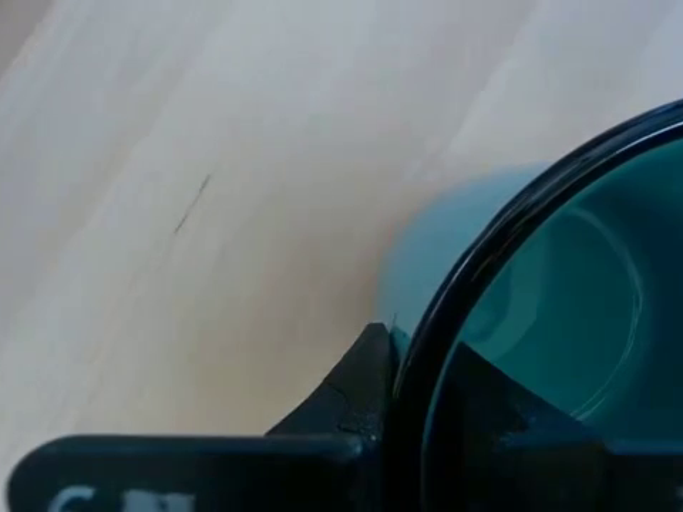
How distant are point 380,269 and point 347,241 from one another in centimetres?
1.6

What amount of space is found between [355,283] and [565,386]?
82mm

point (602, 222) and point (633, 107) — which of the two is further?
point (633, 107)

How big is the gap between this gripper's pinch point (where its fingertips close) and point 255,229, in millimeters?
81

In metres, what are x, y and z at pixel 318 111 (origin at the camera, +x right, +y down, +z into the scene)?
(-0.009, -0.053, 0.172)

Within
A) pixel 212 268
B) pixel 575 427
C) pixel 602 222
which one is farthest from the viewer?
pixel 212 268

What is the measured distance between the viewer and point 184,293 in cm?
16.6

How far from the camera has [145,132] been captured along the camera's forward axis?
0.165 metres

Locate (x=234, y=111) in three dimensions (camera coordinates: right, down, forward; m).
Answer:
(-0.039, -0.052, 0.168)

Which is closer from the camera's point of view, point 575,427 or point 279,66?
point 575,427

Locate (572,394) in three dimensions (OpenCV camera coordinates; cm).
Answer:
(8.0, 4.8, 15.6)

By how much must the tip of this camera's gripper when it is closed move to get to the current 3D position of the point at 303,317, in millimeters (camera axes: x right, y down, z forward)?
(-28, 3, 62)

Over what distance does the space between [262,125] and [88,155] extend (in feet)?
0.199

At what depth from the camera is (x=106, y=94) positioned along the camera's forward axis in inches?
6.42

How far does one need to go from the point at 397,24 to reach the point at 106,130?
11.3 centimetres

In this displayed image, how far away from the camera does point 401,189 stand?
17.5cm

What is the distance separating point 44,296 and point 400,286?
12.5cm

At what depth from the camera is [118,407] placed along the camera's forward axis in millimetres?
163

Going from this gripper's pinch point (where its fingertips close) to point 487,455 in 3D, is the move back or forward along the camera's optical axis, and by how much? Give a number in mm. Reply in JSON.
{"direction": "back", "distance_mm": 51}

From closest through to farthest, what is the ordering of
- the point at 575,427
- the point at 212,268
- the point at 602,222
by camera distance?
1. the point at 575,427
2. the point at 602,222
3. the point at 212,268

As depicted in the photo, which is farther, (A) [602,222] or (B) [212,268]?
(B) [212,268]

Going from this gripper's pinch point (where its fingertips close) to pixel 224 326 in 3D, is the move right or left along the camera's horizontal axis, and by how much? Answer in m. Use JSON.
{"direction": "left", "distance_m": 0.056}

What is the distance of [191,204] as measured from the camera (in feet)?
0.546

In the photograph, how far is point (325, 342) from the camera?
0.172 metres

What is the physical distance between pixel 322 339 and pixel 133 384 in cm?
6.8

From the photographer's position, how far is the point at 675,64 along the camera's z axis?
0.620 feet

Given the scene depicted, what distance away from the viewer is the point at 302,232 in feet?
0.561
